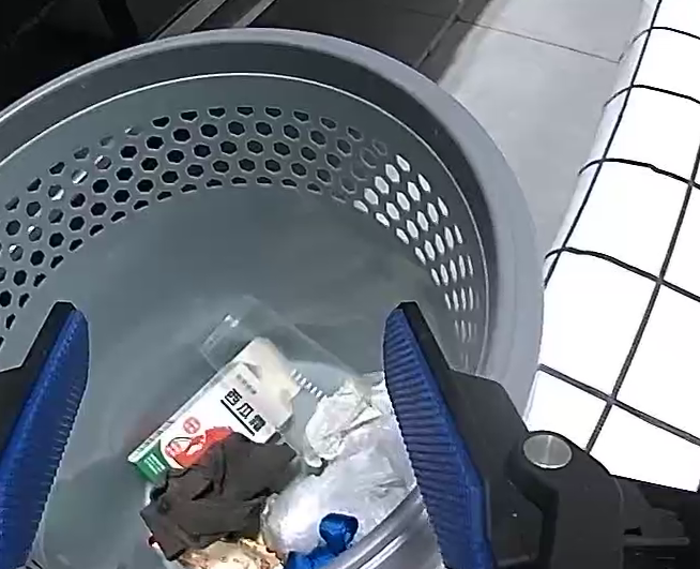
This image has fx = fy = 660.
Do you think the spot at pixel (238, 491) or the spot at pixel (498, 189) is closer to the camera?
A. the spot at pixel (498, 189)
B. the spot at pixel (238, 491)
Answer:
A.
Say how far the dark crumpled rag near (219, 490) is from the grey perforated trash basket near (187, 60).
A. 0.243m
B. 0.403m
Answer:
A.
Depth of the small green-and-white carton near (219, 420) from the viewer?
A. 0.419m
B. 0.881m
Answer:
A.
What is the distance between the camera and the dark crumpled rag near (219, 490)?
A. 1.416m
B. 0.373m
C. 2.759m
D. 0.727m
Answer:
B.
